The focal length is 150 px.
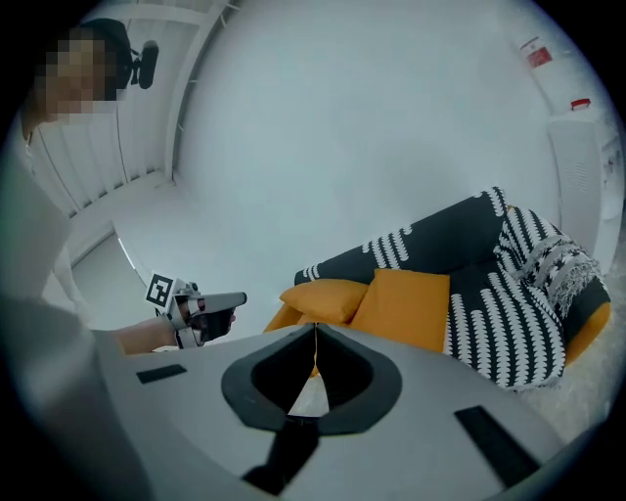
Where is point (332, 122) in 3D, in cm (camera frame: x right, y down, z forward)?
(8.6, -64.9, 60.7)

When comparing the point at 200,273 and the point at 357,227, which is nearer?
the point at 357,227

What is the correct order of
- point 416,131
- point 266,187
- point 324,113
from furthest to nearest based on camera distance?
point 266,187
point 324,113
point 416,131

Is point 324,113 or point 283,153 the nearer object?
point 324,113

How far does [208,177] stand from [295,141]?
1.164 m

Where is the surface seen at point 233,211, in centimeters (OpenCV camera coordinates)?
(-83.5, -40.0, 137.3)

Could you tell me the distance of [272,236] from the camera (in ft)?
4.193

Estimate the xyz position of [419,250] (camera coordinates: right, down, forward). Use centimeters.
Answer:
(53.7, -0.5, 67.1)

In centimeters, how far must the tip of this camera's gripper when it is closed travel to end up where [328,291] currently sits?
66.9

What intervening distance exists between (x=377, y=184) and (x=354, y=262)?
19.19 inches

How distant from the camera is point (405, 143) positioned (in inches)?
20.44

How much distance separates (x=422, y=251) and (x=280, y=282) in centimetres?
140.7

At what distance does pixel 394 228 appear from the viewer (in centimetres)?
76.4

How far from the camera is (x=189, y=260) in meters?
1.432

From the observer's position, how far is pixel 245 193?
1156mm

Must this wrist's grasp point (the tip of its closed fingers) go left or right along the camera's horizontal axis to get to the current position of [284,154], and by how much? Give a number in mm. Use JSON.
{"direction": "left", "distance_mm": 186}

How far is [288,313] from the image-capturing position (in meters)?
1.194

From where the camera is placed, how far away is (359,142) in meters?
0.611

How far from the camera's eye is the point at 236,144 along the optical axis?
3.051ft

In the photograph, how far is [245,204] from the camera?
1234 mm

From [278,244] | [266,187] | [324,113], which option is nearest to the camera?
[324,113]

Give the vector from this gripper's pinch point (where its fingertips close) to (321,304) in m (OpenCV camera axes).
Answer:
(0.037, 0.201, 0.566)

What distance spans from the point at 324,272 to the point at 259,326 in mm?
1230

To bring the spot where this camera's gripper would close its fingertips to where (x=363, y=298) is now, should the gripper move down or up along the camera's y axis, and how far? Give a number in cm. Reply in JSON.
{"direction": "down", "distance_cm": 17.4}

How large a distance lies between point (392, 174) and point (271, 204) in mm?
849

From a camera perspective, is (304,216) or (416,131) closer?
(416,131)

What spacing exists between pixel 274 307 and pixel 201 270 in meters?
1.028
